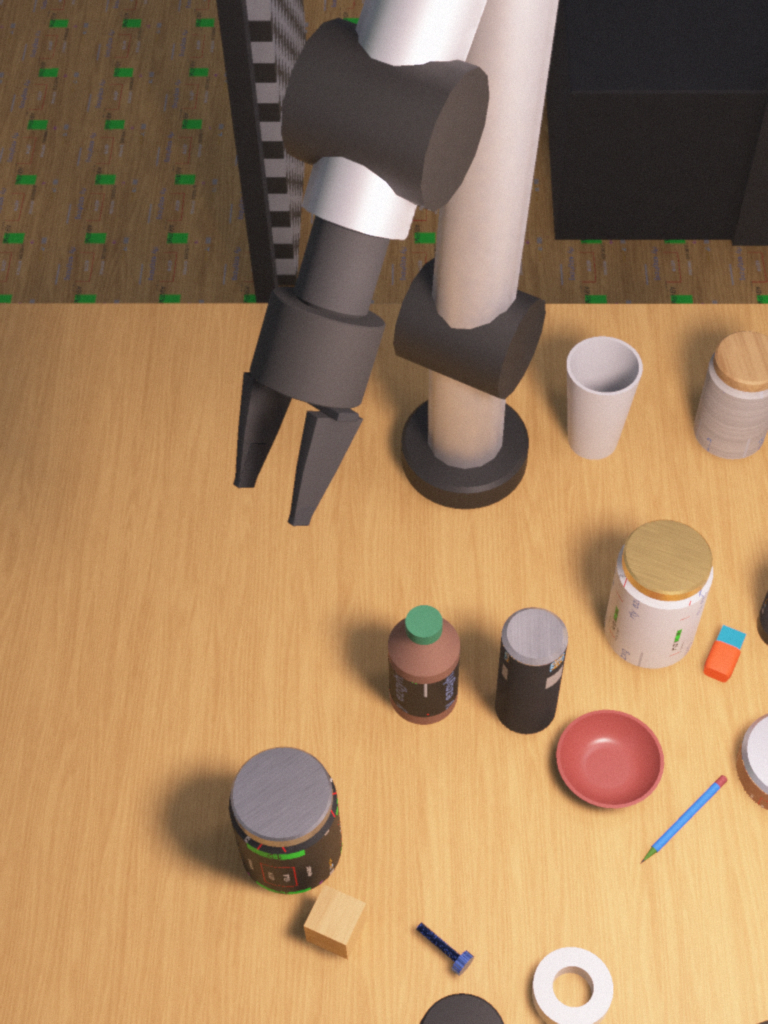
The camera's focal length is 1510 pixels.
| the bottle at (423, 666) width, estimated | 0.06 m. |
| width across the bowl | 0.09 m. |
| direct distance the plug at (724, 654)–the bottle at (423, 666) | 0.28 m. |
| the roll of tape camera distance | 1.17 m. |
